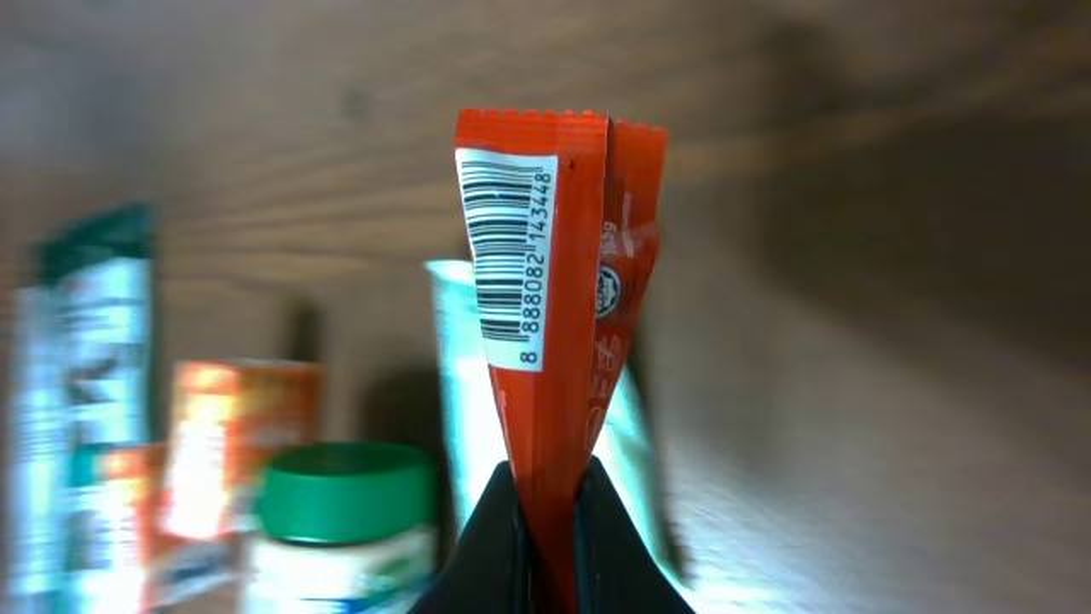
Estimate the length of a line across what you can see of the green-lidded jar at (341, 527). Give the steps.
Physical size ≈ 6.2 cm
Edge pixels: (259, 527), (433, 527)
Size in the image = 433 - 259 = 174 px
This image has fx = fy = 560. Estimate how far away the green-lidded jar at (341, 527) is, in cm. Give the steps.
Depth = focal length · physical size / size in the image = 560 · 6.2 / 174 = 20.0 cm
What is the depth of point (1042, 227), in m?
0.161
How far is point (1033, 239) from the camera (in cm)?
16.2
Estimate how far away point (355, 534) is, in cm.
19.0
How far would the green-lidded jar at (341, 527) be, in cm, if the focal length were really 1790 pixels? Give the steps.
Depth = focal length · physical size / size in the image = 1790 · 6.2 / 174 = 63.8 cm
